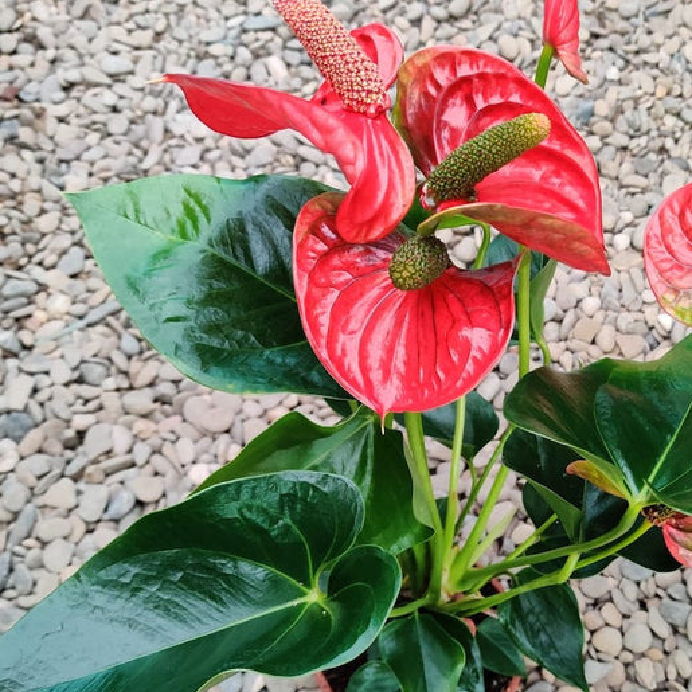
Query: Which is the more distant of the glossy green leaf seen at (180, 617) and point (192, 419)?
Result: Point (192, 419).
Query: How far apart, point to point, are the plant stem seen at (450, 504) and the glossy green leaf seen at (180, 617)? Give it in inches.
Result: 8.5 in.
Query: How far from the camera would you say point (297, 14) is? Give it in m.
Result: 0.628 m.
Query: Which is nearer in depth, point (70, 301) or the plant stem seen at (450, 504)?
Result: The plant stem seen at (450, 504).
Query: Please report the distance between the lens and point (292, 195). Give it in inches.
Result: 28.6 in.
